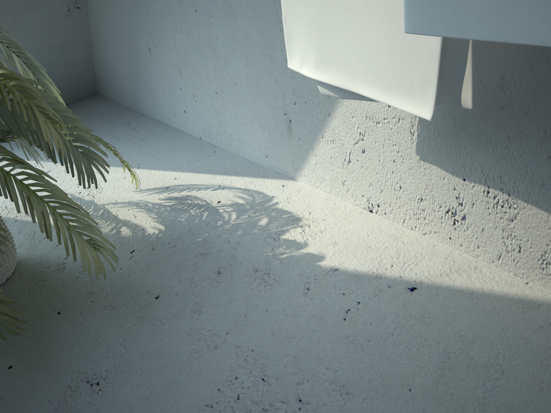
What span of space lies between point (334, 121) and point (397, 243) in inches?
15.6

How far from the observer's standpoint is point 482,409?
0.90m

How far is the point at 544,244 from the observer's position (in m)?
1.06

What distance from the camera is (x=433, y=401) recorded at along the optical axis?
3.04ft

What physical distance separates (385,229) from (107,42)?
1.87 meters

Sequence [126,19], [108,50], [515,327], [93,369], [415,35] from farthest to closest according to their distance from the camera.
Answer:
[108,50]
[126,19]
[93,369]
[515,327]
[415,35]

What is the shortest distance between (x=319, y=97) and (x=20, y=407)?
110 centimetres

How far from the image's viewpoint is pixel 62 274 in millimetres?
1478

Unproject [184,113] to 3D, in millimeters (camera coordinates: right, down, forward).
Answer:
(-414, -424, 2179)

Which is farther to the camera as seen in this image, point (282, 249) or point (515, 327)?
point (282, 249)

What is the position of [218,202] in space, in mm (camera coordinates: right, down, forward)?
(-202, -14, 1680)

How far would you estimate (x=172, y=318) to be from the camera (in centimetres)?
124

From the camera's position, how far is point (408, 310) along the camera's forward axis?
113cm

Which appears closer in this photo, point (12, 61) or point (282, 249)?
point (282, 249)

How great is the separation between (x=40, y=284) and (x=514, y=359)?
1299 millimetres

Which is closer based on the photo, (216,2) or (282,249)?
(282,249)

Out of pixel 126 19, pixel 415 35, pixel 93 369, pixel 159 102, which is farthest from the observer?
pixel 159 102

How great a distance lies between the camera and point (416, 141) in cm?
120

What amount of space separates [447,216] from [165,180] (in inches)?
43.3

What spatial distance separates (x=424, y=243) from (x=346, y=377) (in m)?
0.48

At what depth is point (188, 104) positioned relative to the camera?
6.90 feet

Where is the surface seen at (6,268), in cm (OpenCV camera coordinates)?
(-82, 19, 146)

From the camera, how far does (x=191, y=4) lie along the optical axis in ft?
5.59
